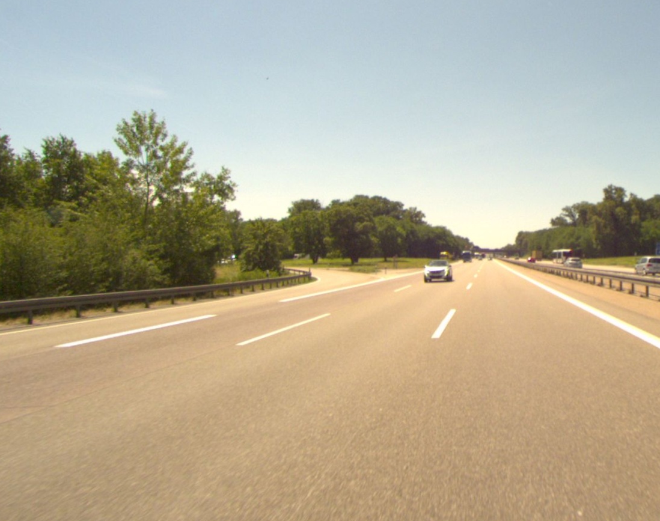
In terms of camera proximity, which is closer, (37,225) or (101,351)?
(101,351)

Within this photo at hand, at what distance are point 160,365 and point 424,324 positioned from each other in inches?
235

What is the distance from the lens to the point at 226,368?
32.2ft

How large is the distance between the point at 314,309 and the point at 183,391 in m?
12.3

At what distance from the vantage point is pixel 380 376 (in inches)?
316

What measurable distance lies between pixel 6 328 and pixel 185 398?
1375 centimetres

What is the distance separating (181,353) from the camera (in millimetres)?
11888

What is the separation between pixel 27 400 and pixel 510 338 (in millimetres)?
7563

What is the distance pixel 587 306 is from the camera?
15463 mm

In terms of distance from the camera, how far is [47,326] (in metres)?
20.2

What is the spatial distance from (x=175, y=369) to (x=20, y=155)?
57.6m

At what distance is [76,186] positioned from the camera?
2383 inches

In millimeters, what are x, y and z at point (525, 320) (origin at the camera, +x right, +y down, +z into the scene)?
(4985, 1547, 13092)

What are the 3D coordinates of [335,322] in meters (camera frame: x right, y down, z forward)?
(0.38, 1.71, 15.45)

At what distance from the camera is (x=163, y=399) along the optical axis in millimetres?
7891

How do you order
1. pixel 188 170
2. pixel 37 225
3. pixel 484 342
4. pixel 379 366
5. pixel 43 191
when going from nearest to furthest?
pixel 379 366 → pixel 484 342 → pixel 37 225 → pixel 188 170 → pixel 43 191

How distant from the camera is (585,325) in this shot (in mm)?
11392

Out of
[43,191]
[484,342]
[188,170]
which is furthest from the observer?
[43,191]

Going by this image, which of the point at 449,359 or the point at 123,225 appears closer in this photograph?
the point at 449,359

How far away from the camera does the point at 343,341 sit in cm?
1197

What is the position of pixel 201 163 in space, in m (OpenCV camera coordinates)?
(-6.96, -5.91, 37.49)

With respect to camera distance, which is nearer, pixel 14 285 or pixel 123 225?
pixel 14 285

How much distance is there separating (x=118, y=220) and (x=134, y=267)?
220 cm
